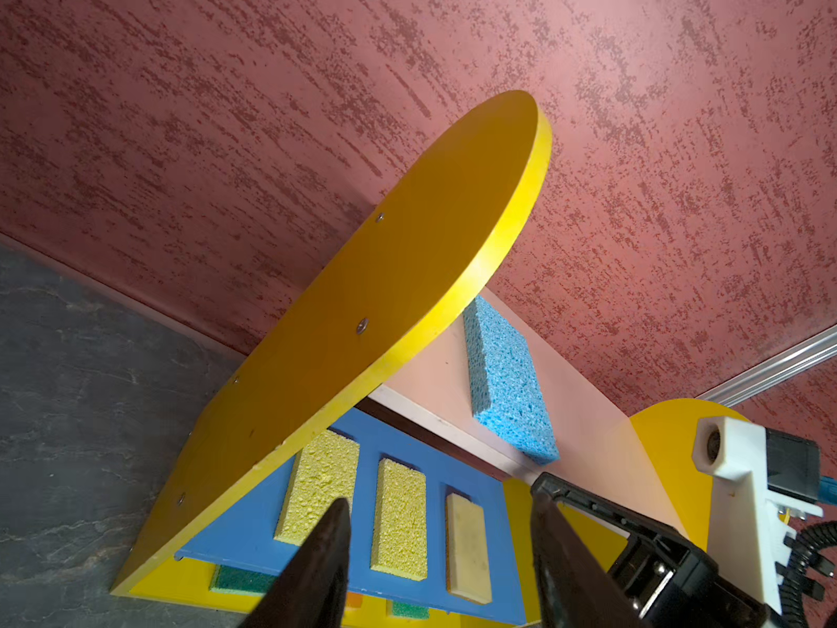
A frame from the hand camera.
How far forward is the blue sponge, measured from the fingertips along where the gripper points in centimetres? roughly 12.3 cm
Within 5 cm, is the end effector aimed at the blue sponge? no
